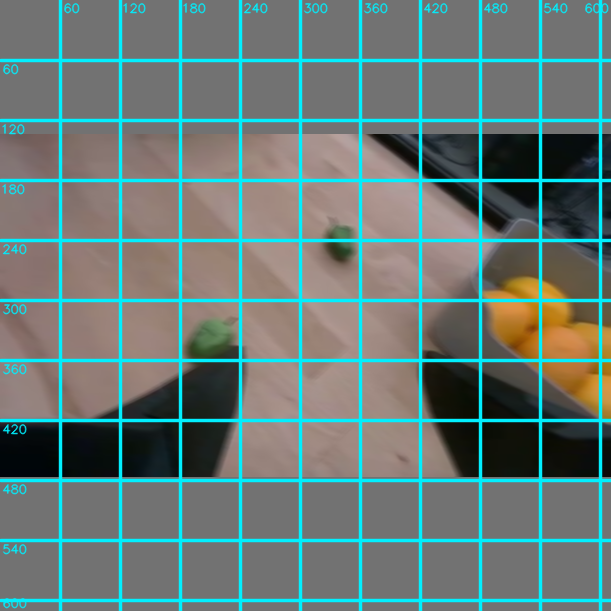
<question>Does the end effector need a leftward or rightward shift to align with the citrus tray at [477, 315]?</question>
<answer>right</answer>
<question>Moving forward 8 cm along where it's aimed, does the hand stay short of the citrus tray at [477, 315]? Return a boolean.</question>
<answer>true</answer>
